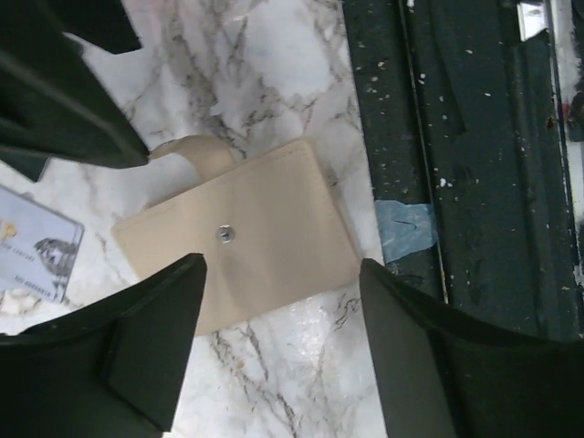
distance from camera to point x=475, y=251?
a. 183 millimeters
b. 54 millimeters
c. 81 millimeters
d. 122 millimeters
a
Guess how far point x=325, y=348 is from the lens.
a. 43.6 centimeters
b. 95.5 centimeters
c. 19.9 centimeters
c
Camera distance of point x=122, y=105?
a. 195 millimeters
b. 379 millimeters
a
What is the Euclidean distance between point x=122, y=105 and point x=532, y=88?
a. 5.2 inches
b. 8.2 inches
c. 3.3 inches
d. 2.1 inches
b
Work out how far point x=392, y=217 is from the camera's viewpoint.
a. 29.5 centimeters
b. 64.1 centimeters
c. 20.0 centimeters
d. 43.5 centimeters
c
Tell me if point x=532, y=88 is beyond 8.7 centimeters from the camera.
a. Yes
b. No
a
